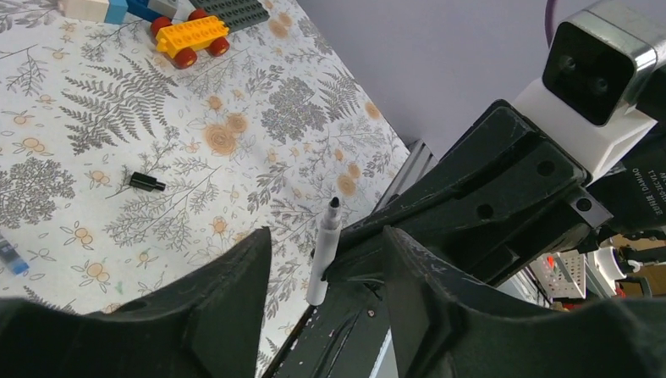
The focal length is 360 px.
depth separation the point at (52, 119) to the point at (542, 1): 24.6 cm
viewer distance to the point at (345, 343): 47.7 cm
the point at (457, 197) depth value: 18.1 cm
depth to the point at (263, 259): 12.2 cm
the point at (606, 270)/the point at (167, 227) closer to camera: the point at (167, 227)
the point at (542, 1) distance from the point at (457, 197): 59.7 cm
